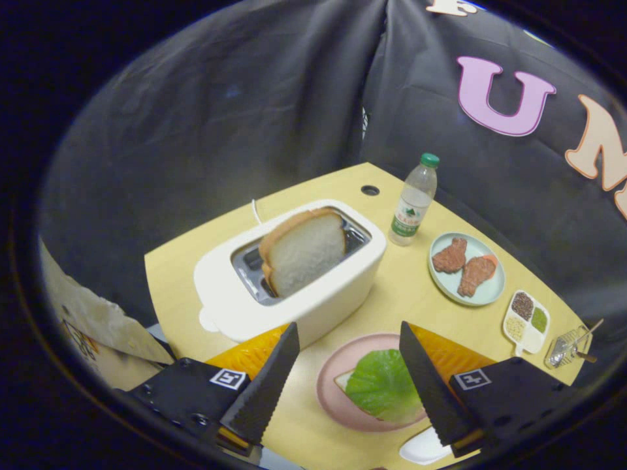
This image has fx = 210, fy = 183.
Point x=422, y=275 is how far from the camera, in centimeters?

Point x=422, y=275 appears at a camera distance of 37.0 centimeters.

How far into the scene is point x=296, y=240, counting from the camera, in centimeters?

The photo places point x=296, y=240 at a depth of 16.6 centimeters.

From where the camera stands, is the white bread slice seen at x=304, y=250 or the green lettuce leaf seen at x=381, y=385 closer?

Between the green lettuce leaf seen at x=381, y=385 and the white bread slice seen at x=304, y=250, the nearer to the camera turns out to be the white bread slice.

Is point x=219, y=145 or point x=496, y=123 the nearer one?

Between point x=496, y=123 and point x=219, y=145, the nearer to the camera turns out to be point x=496, y=123.

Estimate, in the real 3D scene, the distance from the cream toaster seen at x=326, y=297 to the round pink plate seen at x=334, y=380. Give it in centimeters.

Taking depth into account, the cream toaster seen at x=326, y=297 and the round pink plate seen at x=334, y=380 are 16.0 centimeters apart.

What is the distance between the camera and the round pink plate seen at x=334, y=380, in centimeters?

In this image, the depth of the round pink plate seen at x=334, y=380 is roughly 21.8 centimeters.

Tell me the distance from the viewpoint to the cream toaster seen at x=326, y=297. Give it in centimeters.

The z-distance from the camera to the cream toaster seen at x=326, y=297 is 18.1 centimeters.

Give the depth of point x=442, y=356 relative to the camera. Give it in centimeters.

The camera sees point x=442, y=356 at a depth of 7.5 centimeters.

